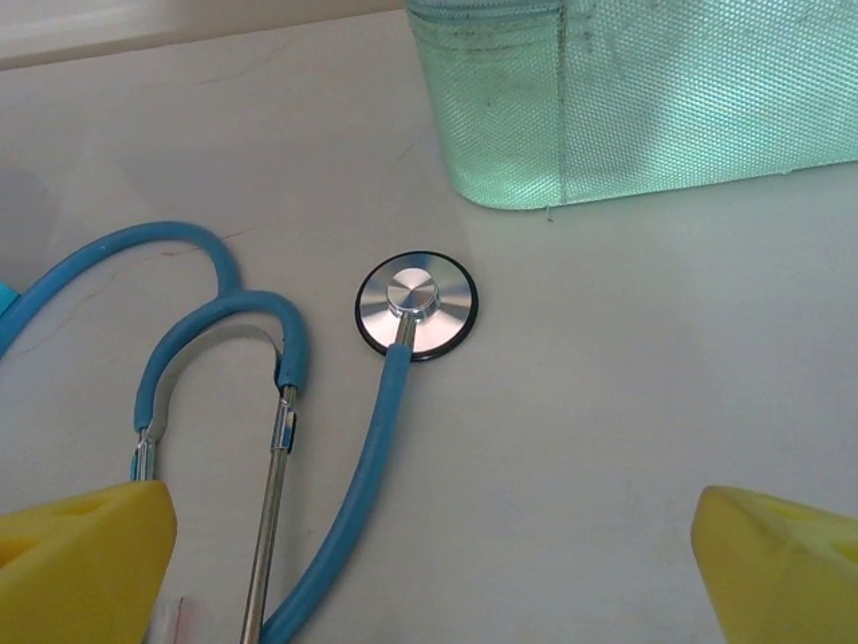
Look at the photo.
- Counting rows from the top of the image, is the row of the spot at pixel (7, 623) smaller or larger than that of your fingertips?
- Larger.
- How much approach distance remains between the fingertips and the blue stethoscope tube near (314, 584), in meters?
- 0.028 meters.
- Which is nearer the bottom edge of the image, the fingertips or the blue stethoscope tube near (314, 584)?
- The blue stethoscope tube near (314, 584).
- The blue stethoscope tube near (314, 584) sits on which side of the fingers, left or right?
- Left.
